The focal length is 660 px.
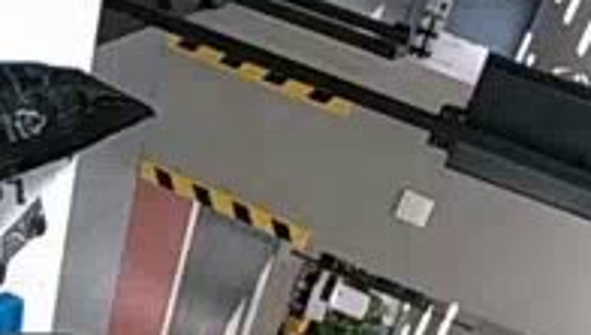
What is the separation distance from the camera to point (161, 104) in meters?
2.649

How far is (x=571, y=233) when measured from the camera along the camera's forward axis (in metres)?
2.335

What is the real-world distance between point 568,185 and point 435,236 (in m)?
0.966

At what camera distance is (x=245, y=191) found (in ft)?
8.776

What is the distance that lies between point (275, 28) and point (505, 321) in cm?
149.3

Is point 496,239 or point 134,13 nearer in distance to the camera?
point 134,13

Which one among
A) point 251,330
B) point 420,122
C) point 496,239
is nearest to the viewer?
point 420,122

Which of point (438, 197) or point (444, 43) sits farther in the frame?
point (444, 43)

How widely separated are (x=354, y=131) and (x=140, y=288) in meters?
1.620

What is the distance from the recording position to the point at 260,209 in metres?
2.683

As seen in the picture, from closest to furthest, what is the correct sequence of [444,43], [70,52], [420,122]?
[70,52], [420,122], [444,43]

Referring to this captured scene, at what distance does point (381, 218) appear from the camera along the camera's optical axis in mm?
2537

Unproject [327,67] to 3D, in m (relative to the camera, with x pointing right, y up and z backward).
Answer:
(0.127, 0.388, -2.531)

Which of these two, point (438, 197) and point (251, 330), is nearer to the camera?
point (438, 197)

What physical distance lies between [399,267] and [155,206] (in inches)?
49.90

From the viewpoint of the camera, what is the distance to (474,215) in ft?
7.938

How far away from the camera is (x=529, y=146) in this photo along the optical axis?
160.1 cm

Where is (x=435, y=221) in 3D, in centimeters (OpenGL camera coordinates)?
(53.8, -20.7, -247.5)

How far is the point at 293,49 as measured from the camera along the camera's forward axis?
259.8 cm

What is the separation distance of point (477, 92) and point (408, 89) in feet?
2.983

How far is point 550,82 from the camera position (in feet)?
5.288

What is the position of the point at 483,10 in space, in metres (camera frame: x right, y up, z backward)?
(3.305, 2.746, -11.191)

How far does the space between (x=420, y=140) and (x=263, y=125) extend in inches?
23.97
